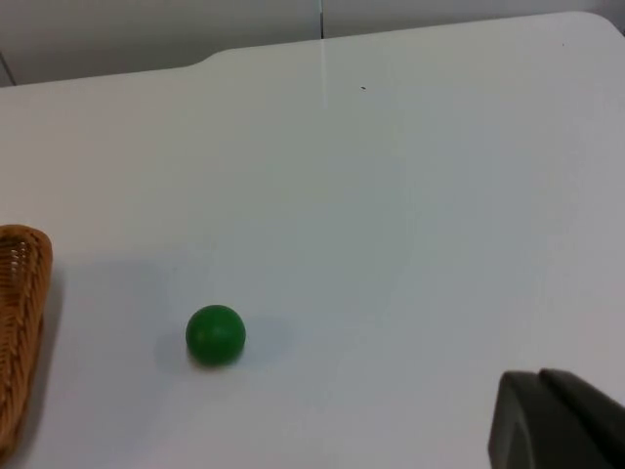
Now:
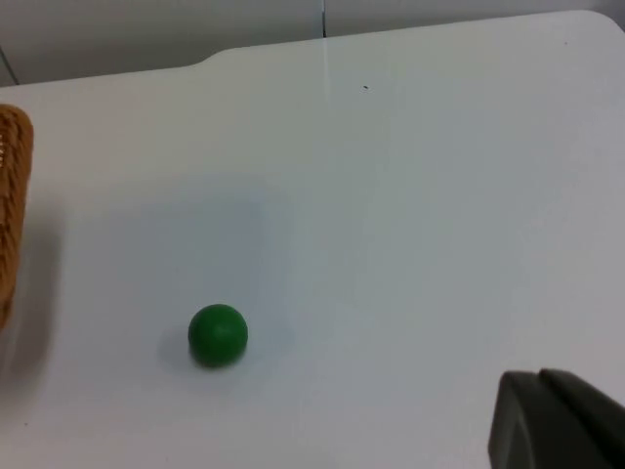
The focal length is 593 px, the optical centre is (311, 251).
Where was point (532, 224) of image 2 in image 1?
[531, 225]
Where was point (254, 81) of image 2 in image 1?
[252, 82]
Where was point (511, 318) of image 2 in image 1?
[509, 319]
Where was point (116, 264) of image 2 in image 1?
[113, 265]
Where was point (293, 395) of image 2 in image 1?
[291, 396]
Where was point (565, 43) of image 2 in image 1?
[564, 44]
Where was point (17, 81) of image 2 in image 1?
[14, 82]
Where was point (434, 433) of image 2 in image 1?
[432, 434]
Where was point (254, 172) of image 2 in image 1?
[252, 173]
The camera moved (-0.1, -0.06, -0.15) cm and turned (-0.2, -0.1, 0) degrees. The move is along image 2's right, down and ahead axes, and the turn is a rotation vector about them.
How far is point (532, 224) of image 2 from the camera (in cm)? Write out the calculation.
Same point in image 1: (531, 225)
Lens distortion: small
Without the rotation = (531, 225) rotated by (0.2, 0.1, 0) degrees = (532, 223)
Shift in y = 223 - 224 = -1 px, too small to triangulate
Estimated depth ≈ 51.6 cm
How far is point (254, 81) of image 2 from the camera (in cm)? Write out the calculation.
Same point in image 1: (252, 82)
Lens distortion: small
Without the rotation = (252, 82) rotated by (0.2, 0.1, 0) degrees = (253, 80)
Shift in x = 253 - 254 = -1 px, too small to triangulate
Estimated depth ≈ 69.4 cm
